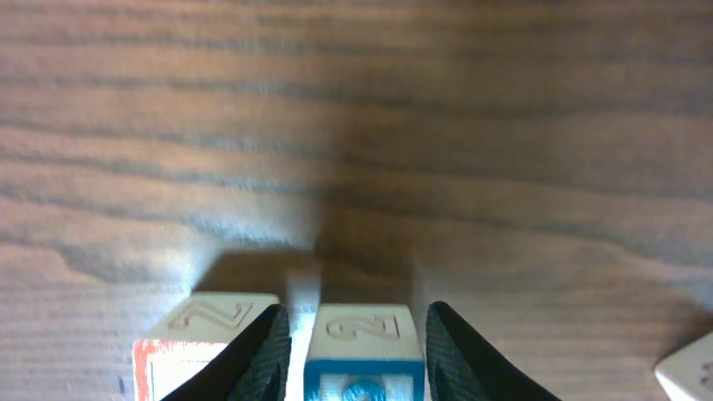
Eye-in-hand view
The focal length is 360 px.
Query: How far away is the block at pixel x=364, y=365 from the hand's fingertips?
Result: 1.2 centimeters
